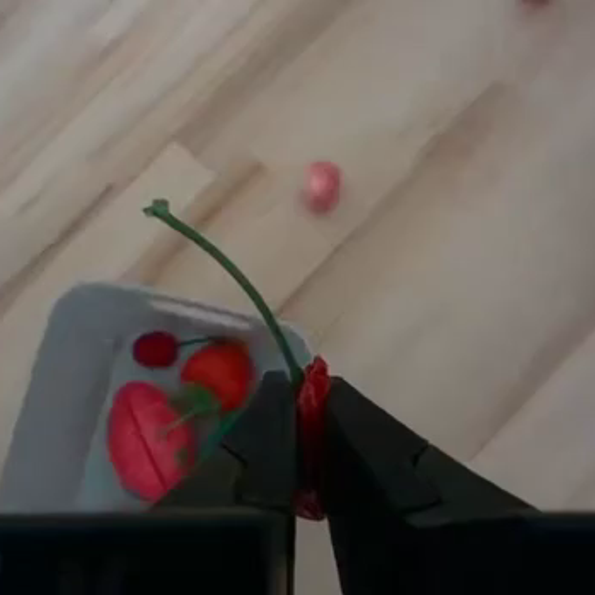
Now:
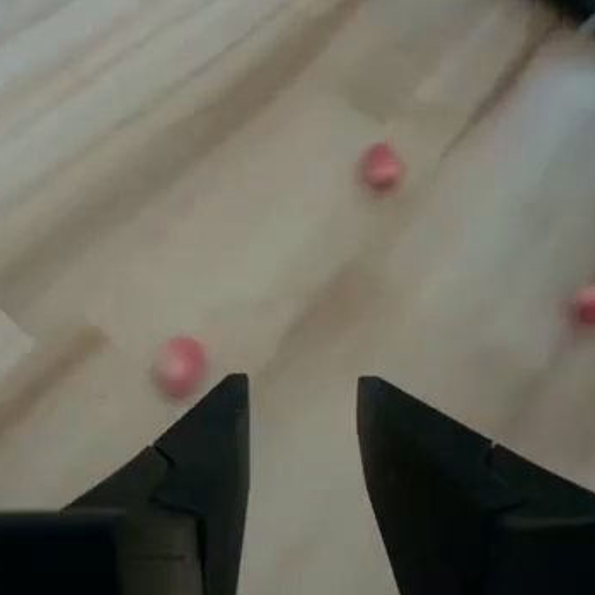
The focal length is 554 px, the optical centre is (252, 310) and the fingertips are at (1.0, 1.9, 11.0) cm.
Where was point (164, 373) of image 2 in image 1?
[308, 191]
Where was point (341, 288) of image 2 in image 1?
[483, 111]
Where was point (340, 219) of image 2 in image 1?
[489, 39]
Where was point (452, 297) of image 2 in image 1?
out of view
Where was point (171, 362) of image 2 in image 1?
[313, 182]
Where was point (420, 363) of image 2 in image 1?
[560, 177]
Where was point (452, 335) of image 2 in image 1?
out of view
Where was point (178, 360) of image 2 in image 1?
[318, 181]
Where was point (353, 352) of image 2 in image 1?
[488, 168]
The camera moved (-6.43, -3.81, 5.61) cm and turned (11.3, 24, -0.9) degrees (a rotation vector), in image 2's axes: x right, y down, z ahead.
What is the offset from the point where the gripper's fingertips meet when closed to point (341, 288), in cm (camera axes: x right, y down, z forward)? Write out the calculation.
In image 1: (483, 111)
Lens distortion: small
Without the rotation = (483, 111) rotated by (-11.3, -24, 0.9) degrees = (235, 240)
Shift in x = 235 - 341 = -106 px
Pixels from centre = 235 - 252 = -17 px
Depth = (focal length * move right - pixels from centre * move ahead) / shift = (554 * (-6.43) - (-17) * 5.61) / (-106) = (-3562.22 - (-95.37)) / (-106) = -3466.85 / (-106) = 32.7 cm
Right of the camera = (x - centre x) * depth / focal length = (341 - 252) * 32.7 / 554 = 5.3 cm
Down from the camera = (y - centre y) * depth / focal length = (288 - 310) * 32.7 / 554 = -1.3 cm
Offset = (right, down, depth) - fingertips = (5.3, -1.3, 32.7) - (1.0, 1.9, 11.0) = (4.3, -3.2, 21.7) cm
Would the fingertips close on that exact spot? no
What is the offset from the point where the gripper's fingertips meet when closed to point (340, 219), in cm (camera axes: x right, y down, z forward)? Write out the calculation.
In image 1: (489, 39)
Lens distortion: small
Without the rotation = (489, 39) rotated by (-11.3, -24, 0.9) degrees = (239, 182)
Shift in x = 239 - 340 = -101 px
Pixels from centre = 239 - 252 = -13 px
Depth = (focal length * move right - pixels from centre * move ahead) / shift = (554 * (-6.43) - (-13) * 5.61) / (-101) = (-3562.22 - (-72.93)) / (-101) = -3489.29 / (-101) = 34.5 cm
Right of the camera = (x - centre x) * depth / focal length = (340 - 252) * 34.5 / 554 = 5.5 cm
Down from the camera = (y - centre y) * depth / focal length = (219 - 310) * 34.5 / 554 = -5.7 cm
Offset = (right, down, depth) - fingertips = (5.5, -5.7, 34.5) - (1.0, 1.9, 11.0) = (4.5, -7.6, 23.5) cm
Would the fingertips close on that exact spot? no
